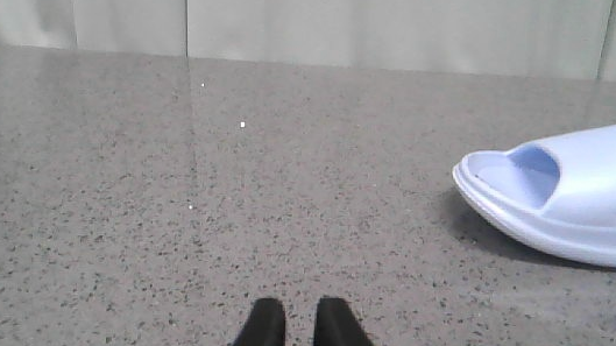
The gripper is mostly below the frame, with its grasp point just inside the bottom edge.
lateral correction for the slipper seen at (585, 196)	right
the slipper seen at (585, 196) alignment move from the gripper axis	13.9 cm to the right, 3.5 cm down
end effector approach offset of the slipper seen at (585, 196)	16.0 cm
